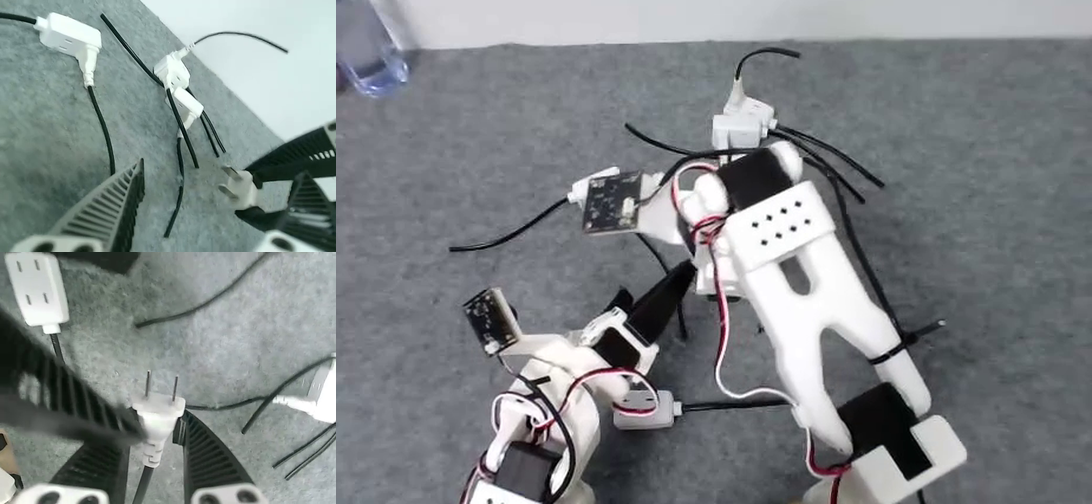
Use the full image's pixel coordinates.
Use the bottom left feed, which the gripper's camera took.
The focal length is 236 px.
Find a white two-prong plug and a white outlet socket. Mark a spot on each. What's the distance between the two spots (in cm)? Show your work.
White two-prong plug: at (158, 412), depth ≈ 10.6 cm
White outlet socket: at (37, 289), depth ≈ 16.8 cm
Difference in the image plane ≈ 11.9 cm
Depth difference = 16.8 − 10.6 = 6.2 cm
Total distance = √(difference in the image plane² + depth difference²) = √(11.9² + 6.2²) = 13.4 cm
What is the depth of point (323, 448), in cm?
27.8
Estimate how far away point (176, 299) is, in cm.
20.0
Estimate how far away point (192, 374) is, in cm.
22.7
